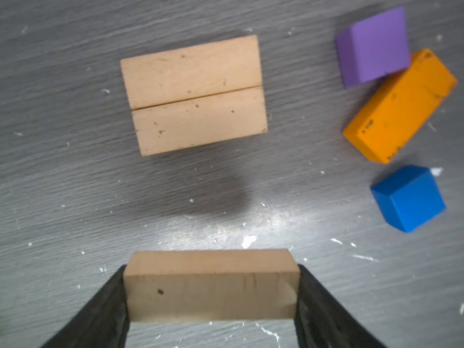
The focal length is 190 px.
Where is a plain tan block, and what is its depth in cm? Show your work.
Position in the image: (169, 76)
Endpoints: (125, 85), (259, 59)
Apparent span = sqrt((259 - 125)^2 + (85 - 59)^2) = 136 px
Physical span: about 7.4 cm
Distance from the camera = focal length * physical span / apparent span = 190 * 7.4 / 136 = 10.3 cm
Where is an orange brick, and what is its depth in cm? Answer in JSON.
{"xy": [414, 91], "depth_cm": 11.1}
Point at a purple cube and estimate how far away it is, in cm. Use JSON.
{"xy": [372, 45], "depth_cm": 10.6}
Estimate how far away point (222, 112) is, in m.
0.109
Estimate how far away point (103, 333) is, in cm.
6.8
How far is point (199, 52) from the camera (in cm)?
10.4
